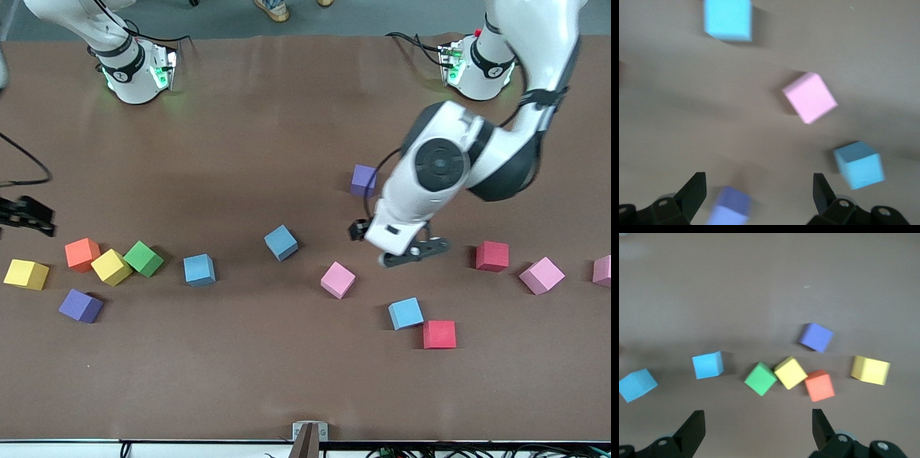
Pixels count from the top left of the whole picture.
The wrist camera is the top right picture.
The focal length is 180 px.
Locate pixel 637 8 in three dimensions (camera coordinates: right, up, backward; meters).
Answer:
(-0.227, 0.182, -0.309)

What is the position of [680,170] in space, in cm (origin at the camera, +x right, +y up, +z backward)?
(-19.4, -12.1, -39.0)

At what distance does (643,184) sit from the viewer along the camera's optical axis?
15.58 inches

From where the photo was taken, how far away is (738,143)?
37.7 cm

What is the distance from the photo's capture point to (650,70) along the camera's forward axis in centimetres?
33.5

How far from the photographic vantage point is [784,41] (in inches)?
12.93

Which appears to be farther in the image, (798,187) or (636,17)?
(798,187)

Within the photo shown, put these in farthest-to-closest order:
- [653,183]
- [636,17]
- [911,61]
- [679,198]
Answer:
1. [653,183]
2. [911,61]
3. [636,17]
4. [679,198]

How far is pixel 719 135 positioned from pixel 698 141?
46 mm

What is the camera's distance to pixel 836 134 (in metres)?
0.377

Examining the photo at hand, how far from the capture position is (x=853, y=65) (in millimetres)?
342

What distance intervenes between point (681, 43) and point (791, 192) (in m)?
0.378

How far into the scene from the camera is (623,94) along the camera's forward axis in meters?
0.345

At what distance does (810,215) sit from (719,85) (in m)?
0.359

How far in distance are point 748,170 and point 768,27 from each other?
0.943 ft

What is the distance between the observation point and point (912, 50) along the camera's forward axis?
0.338 metres

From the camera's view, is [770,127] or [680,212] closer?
[680,212]
